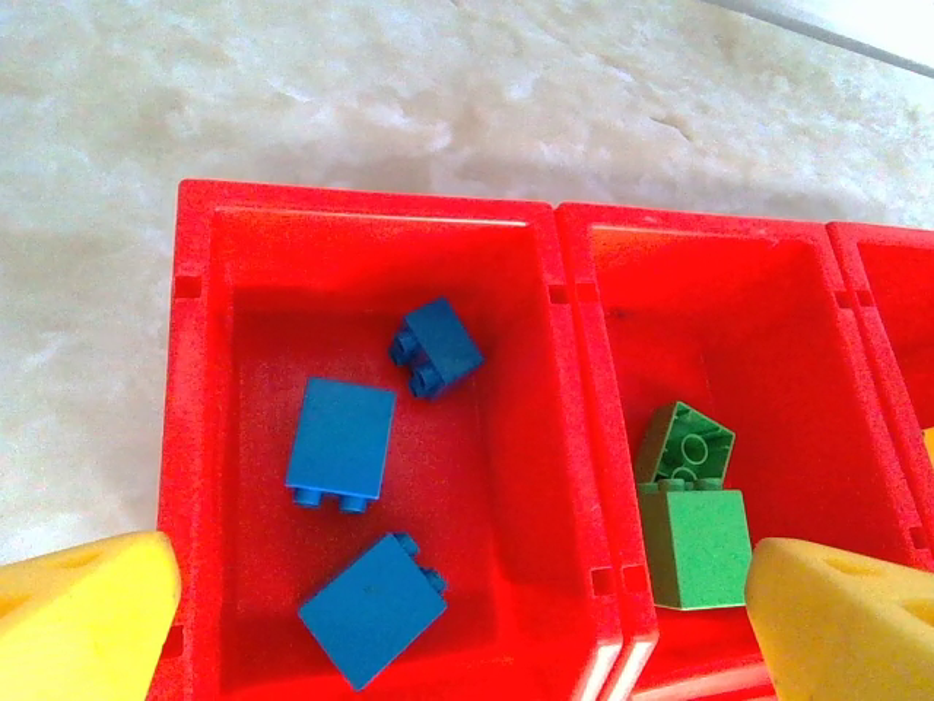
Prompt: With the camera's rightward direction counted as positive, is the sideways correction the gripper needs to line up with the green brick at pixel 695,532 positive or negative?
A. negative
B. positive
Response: B

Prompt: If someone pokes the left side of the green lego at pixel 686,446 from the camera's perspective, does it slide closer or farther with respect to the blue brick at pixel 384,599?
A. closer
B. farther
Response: B

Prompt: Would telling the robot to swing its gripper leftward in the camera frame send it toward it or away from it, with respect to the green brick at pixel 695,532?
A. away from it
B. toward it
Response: A

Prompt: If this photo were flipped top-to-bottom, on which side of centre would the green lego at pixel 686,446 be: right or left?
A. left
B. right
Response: B

